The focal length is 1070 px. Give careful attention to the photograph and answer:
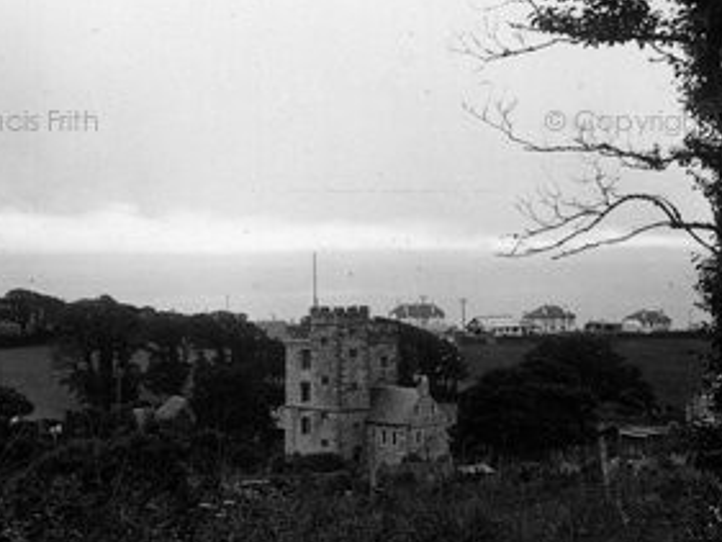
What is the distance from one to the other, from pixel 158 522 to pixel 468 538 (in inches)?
124

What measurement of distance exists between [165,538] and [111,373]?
66198 mm

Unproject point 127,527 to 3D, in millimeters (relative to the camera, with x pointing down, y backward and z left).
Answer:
(2107, -8595, 1918)

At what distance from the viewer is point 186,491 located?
1068 cm

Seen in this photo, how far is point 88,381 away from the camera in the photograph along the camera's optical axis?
225 ft

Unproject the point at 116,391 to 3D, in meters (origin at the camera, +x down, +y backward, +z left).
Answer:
(7.89, -68.99, 15.86)

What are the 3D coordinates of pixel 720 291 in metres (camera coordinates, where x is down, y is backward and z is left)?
(0.23, -11.36, -3.82)

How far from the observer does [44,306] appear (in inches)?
2951

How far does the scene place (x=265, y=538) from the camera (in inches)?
340

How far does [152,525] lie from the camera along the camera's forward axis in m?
8.82

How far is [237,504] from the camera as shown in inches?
407

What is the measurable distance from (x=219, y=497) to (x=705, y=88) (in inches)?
279

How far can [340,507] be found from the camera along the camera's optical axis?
11.2 m

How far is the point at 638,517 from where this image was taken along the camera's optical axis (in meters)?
11.4

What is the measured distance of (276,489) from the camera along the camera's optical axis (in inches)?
484

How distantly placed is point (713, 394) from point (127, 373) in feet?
214
